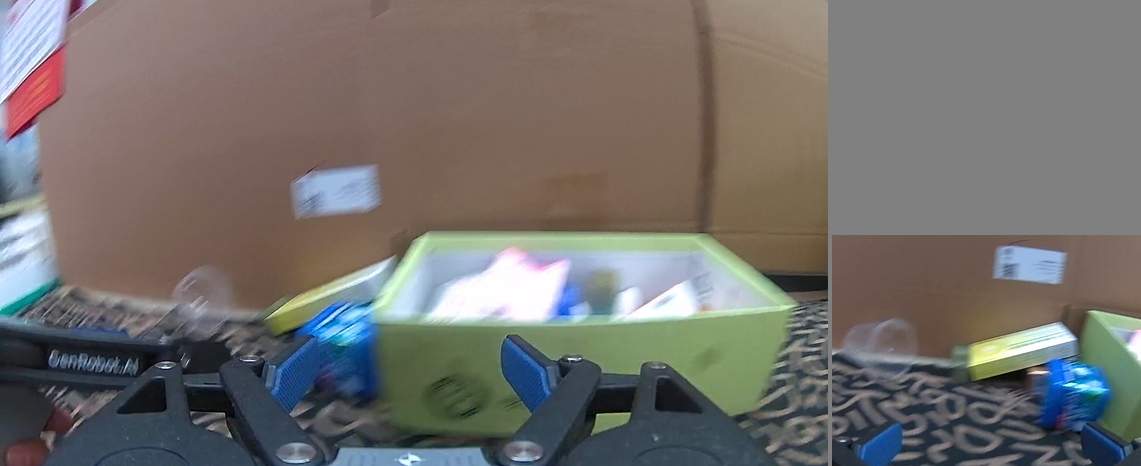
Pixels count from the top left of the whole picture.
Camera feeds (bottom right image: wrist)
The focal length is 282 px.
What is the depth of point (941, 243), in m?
0.295
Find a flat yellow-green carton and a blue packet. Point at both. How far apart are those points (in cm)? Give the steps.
Flat yellow-green carton: pixel (1019, 352), depth ≈ 30.7 cm
Blue packet: pixel (1072, 393), depth ≈ 24.4 cm
Gap in the image plane ≈ 5.7 cm
Depth gap = 30.7 - 24.4 = 6.3 cm
Straight-line distance = sqrt(gap in the image plane^2 + depth gap^2) = sqrt(5.7^2 + 6.3^2) = 8.5 cm
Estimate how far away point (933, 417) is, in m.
0.258
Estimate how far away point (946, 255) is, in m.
0.302
